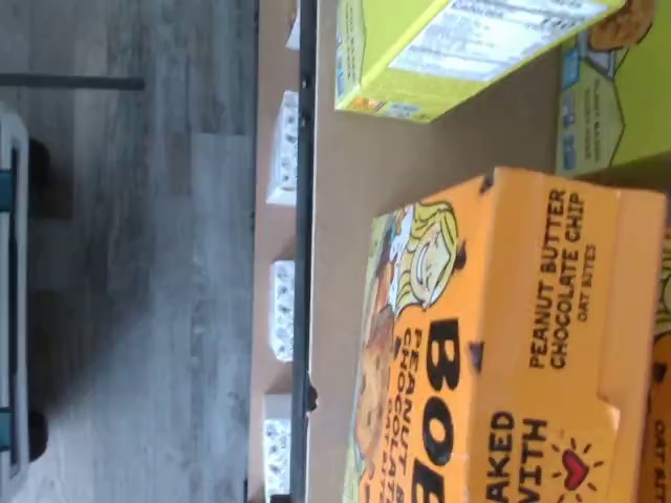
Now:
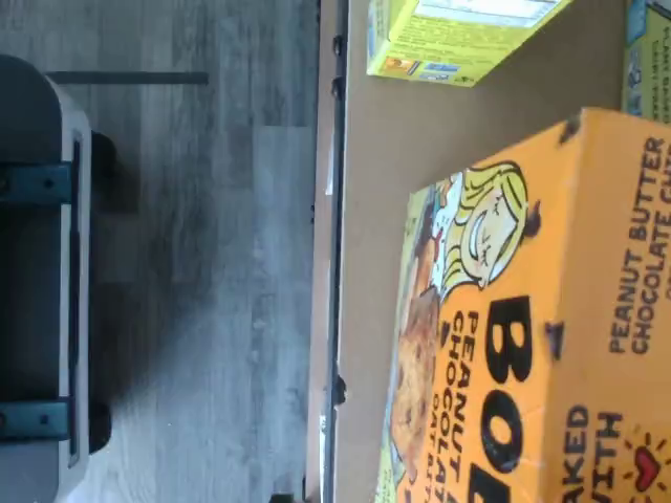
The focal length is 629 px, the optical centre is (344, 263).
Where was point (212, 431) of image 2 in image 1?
[151, 438]
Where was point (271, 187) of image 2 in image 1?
[209, 193]
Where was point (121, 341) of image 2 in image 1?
[54, 350]
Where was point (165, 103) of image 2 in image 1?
[99, 108]
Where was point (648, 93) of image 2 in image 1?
[581, 134]
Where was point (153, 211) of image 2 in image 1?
[88, 217]
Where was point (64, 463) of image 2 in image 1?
[6, 475]
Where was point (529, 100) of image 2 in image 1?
[477, 135]
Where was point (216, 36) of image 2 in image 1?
[152, 41]
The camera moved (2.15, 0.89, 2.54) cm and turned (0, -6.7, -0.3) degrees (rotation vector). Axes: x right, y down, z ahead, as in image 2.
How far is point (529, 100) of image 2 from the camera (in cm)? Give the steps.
In image 1: (477, 135)
Lens distortion: small
With the camera's turn undone = (477, 135) rotated by (0, 6.7, 0.3) degrees = (557, 132)
Shift in y = 132 − 100 = 32 px
Pixels from centre = 132 − 263 = -131 px
Depth = (focal length × move down − pixels from centre × move ahead) ÷ shift = (629 × 0.89 − (-131) × 2.54) ÷ 32 = (559.81 − (-332.74)) ÷ 32 = 892.55 ÷ 32 = 27.9 cm
